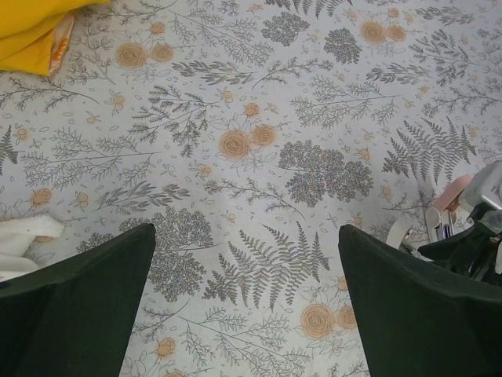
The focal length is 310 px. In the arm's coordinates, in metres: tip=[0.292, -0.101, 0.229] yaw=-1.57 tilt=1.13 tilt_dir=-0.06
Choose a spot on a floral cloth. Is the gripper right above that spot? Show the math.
Floral cloth: pixel (249, 127)
Spot straight below the gripper: (221, 253)
Gap right in the image ≈ 0.031 m
Gap up in the image ≈ 0.163 m
Image right, in the arm's axes = (cos(yaw), sin(yaw)) = (cos(-1.57), sin(-1.57)) = (0.001, -1.000)
Image up, in the arm's axes = (-sin(yaw), cos(yaw)) = (1.000, 0.001)
Move = gap right × image right + gap up × image up = 0.031 × (0.001, -1.000) + 0.163 × (1.000, 0.001) = (0.163, -0.031) m
Goal = tip + move = (0.292, -0.101) + (0.163, -0.031) = (0.455, -0.132) m
Length of the move = √(0.163² + (-0.031)²) = 0.166 m
Lined up (within 0.02 m)? 0.166 ≥ 0.02, so no
